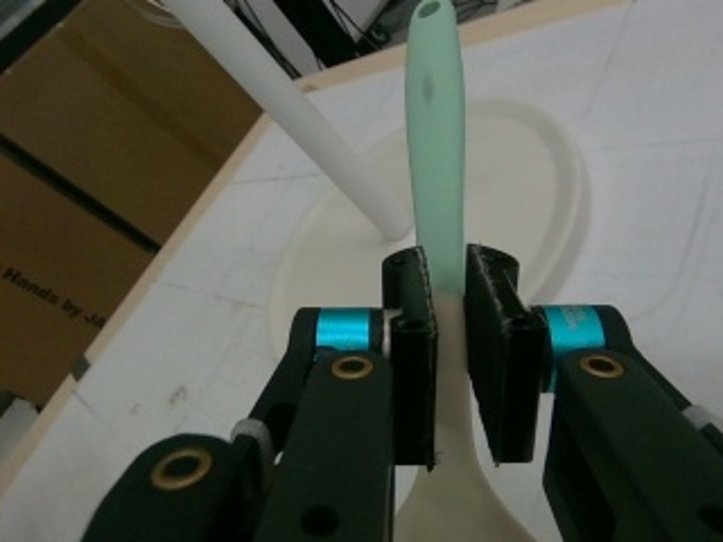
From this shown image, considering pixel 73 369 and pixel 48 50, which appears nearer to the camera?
pixel 73 369

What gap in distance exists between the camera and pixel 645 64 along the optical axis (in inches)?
9.99

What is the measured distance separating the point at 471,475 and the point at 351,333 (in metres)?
0.03

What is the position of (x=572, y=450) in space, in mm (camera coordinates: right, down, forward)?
(28, 24, 63)

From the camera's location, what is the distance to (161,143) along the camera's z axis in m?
1.87

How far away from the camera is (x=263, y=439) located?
63 mm

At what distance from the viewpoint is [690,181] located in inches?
7.77

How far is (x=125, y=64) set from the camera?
69.74 inches

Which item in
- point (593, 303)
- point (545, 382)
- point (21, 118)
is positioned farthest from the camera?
point (21, 118)

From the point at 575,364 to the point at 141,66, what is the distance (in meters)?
2.06

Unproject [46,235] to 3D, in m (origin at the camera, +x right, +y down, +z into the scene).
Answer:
(-1.045, -0.117, 1.701)

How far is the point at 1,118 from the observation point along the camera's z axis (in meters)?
1.59

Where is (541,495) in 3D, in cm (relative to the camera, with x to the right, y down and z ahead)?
(6.2, 7.8, 16.6)

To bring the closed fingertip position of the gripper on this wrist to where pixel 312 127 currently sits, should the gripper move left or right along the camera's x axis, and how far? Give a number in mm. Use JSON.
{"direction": "left", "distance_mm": 39}

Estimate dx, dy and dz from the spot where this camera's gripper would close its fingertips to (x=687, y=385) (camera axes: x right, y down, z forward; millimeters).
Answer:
(92, 32, 44)

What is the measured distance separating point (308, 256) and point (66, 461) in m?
0.26

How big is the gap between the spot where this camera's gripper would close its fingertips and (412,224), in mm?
174

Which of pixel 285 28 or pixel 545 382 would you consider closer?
pixel 545 382

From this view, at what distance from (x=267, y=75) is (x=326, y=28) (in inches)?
51.90

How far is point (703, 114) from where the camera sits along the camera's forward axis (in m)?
0.21

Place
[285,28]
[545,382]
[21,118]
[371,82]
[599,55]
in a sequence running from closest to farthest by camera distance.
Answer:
[545,382], [599,55], [371,82], [285,28], [21,118]

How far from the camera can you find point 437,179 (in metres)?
0.11

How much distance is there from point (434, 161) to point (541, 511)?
0.13 metres

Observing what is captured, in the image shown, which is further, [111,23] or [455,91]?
[111,23]

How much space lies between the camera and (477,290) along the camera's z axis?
8.8 centimetres

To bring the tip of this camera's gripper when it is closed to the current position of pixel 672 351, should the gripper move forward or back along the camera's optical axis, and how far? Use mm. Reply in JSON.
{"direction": "forward", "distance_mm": 53}

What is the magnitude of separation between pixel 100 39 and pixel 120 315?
155.1 centimetres
